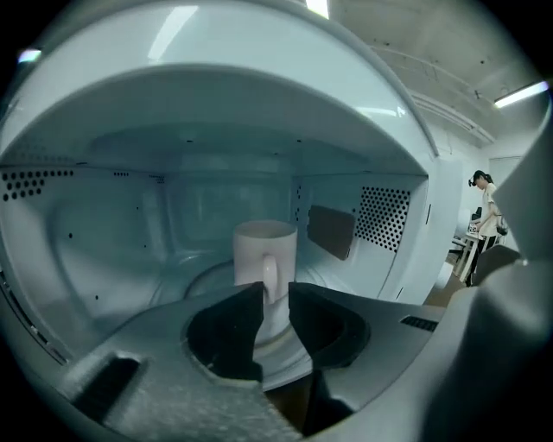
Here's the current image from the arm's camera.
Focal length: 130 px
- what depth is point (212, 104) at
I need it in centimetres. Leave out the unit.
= 6.6
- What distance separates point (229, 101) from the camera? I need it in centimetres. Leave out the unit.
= 6.5
